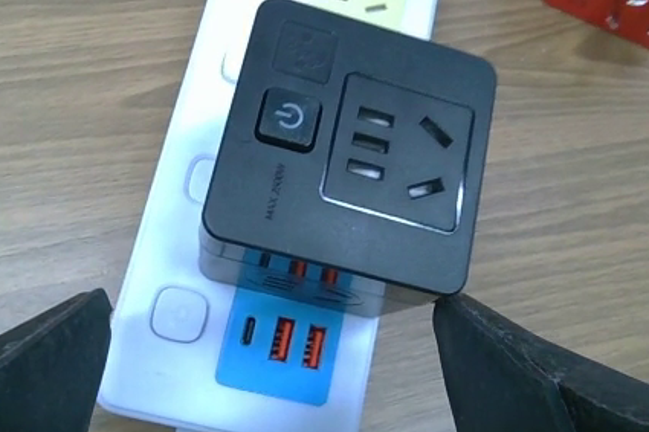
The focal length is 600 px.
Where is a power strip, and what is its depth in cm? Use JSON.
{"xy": [170, 324], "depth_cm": 17.1}
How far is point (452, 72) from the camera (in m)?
0.138
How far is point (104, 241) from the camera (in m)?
0.204
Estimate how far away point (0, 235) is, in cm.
19.8
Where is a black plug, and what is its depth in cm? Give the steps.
Location: (345, 164)
Opposite edges: (223, 133), (480, 194)
Size in the image = √((480 − 223)² + (194 − 133)²) = 264 px
Actual size ≈ 5.8 cm
Depth = focal length × actual size / size in the image = 600 × 5.8 / 264 = 13.2 cm
